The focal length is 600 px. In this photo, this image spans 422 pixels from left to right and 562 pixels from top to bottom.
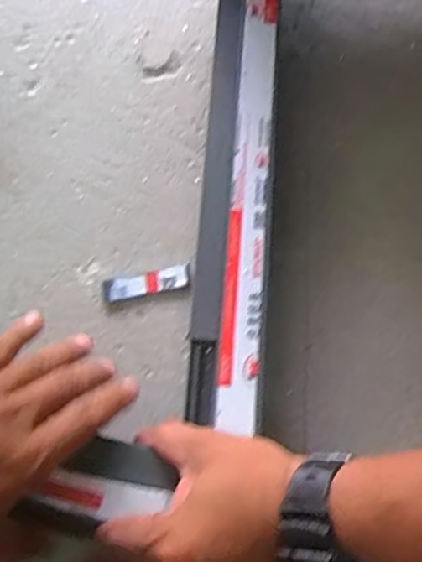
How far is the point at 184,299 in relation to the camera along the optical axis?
456 millimetres

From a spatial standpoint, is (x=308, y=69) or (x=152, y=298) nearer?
(x=152, y=298)

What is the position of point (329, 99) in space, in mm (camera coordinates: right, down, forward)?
(102, -157, 517)

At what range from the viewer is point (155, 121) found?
499mm

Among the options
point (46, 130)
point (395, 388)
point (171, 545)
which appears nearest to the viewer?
point (171, 545)

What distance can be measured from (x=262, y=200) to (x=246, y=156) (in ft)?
0.117

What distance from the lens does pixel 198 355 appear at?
1.444 ft

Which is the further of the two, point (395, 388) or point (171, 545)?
point (395, 388)

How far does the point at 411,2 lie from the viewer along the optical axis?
0.549 meters

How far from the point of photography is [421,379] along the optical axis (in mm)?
447

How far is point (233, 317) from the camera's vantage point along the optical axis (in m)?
0.397

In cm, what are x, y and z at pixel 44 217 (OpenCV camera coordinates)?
(-13.3, -5.0, 47.1)

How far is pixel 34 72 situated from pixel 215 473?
37.0cm

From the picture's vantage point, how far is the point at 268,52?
0.458 meters

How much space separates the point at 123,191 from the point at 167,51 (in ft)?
0.459

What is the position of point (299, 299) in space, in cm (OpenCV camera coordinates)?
(6.8, 1.4, 46.2)

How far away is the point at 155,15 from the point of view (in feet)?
1.739

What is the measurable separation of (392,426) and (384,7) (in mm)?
372

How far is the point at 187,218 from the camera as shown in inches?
18.71

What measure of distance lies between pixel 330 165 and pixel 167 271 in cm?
16.7

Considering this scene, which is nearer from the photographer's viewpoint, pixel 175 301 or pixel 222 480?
pixel 222 480

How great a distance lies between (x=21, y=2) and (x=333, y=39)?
28.2cm

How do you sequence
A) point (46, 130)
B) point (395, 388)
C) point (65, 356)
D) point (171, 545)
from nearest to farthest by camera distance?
point (171, 545)
point (65, 356)
point (395, 388)
point (46, 130)
